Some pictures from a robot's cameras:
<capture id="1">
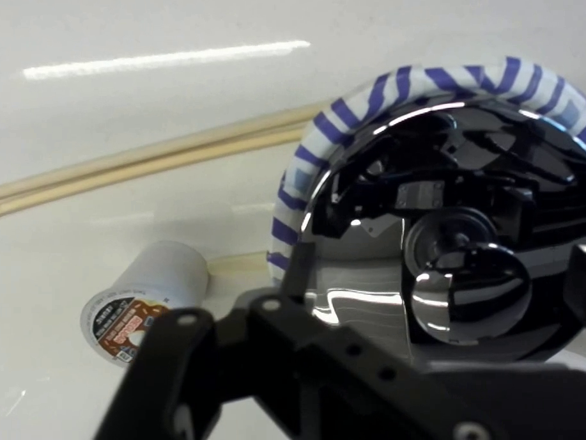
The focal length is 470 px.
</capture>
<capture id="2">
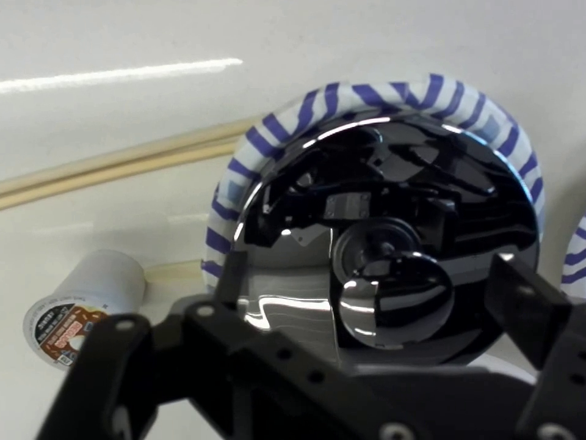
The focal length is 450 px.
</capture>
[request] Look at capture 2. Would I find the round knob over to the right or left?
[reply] Right
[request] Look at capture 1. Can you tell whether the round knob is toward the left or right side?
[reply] Right
